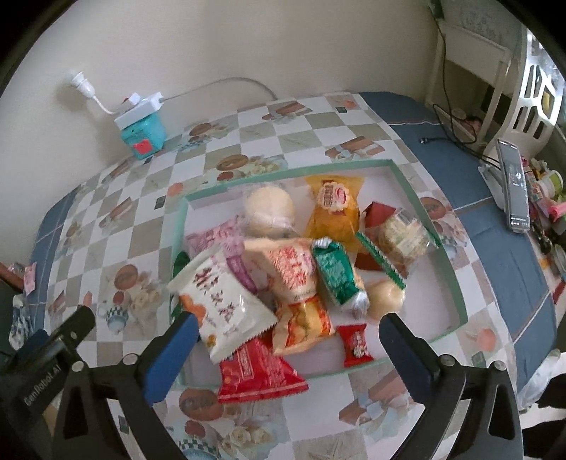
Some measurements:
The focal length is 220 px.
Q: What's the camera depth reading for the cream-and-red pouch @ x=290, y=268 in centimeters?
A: approximately 16.6 cm
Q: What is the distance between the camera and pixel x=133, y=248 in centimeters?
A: approximately 26.7 cm
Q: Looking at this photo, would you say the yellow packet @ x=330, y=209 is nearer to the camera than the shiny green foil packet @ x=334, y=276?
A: no
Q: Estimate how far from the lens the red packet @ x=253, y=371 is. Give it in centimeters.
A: approximately 14.6 cm
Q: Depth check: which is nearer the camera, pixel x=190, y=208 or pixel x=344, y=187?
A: pixel x=344, y=187
